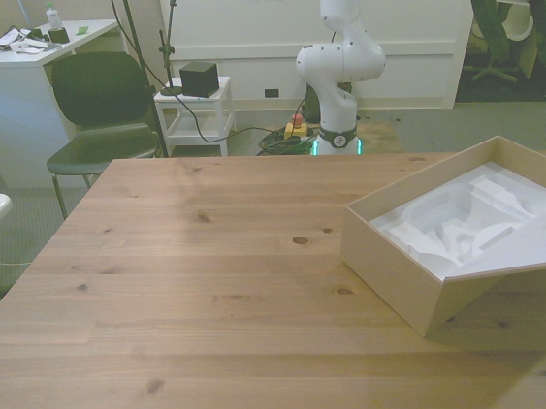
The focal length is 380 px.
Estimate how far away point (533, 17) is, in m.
0.539
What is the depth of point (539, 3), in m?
0.530
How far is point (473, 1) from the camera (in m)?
0.508
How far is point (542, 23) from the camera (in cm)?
52.7
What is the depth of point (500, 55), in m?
0.493
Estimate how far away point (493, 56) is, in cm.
50.3
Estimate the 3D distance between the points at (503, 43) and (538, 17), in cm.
10.4
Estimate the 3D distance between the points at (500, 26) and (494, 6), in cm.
2.9
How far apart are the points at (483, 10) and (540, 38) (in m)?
0.103
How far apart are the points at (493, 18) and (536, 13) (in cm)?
9.9
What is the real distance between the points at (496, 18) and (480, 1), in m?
0.034
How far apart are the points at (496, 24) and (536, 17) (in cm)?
9.9
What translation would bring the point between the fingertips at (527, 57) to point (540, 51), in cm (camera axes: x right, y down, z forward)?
3.4, -1.6, 2.3
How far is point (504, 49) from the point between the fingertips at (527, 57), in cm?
4.9
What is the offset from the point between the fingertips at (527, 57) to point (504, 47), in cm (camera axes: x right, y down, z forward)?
-4.4, -0.6, -2.4
